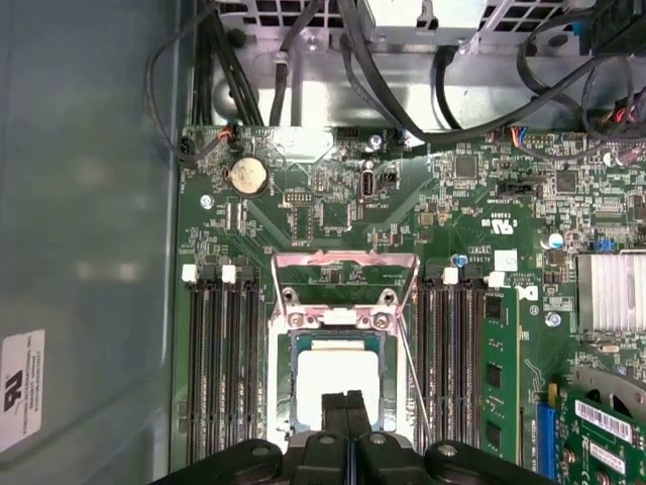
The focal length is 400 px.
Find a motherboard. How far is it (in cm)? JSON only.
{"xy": [458, 283], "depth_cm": 21.6}
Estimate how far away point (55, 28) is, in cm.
12.2
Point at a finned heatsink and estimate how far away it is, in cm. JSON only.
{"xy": [611, 278], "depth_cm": 21.5}
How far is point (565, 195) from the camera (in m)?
0.227
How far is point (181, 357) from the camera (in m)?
0.219
